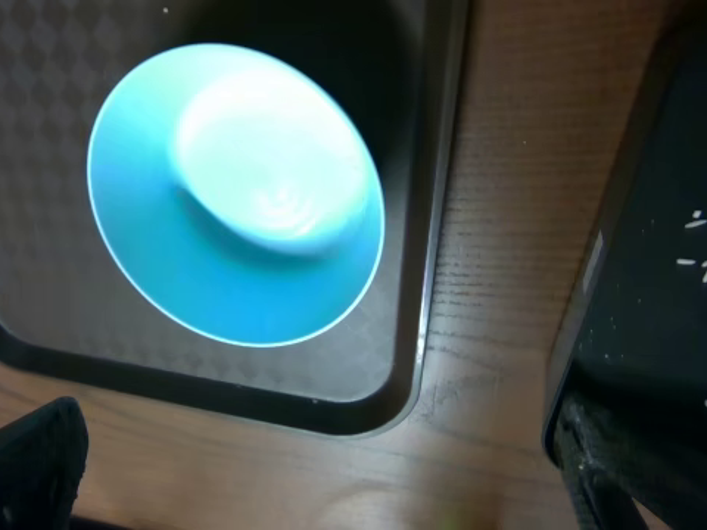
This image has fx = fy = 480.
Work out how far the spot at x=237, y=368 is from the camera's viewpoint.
About 27.6 centimeters.
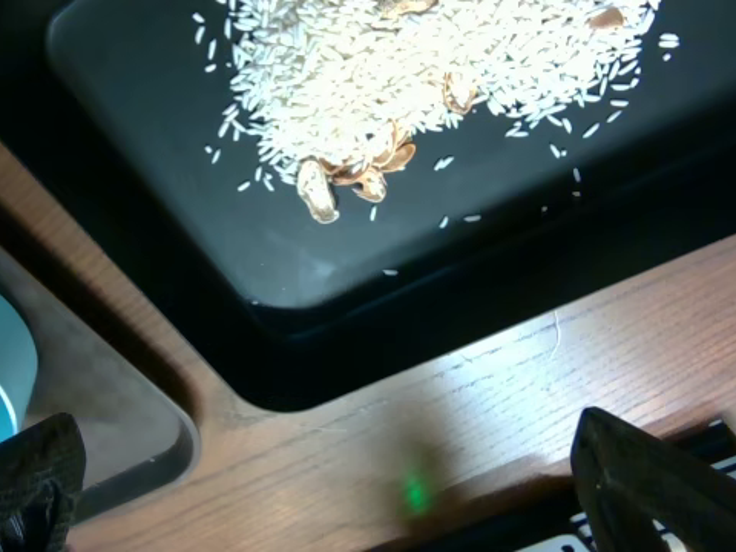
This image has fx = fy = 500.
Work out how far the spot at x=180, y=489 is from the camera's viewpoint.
About 30.8 centimeters.
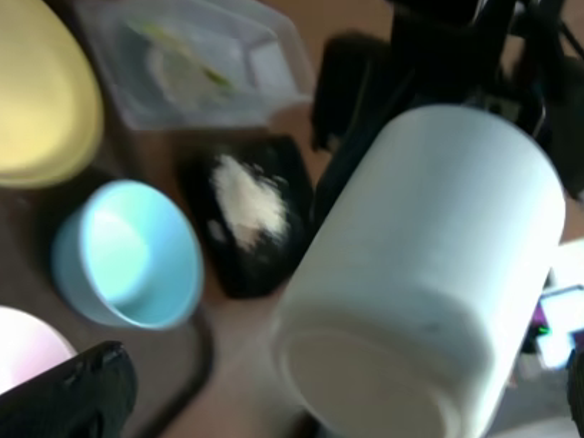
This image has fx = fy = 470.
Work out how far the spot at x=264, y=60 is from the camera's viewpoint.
About 72.3 centimeters.
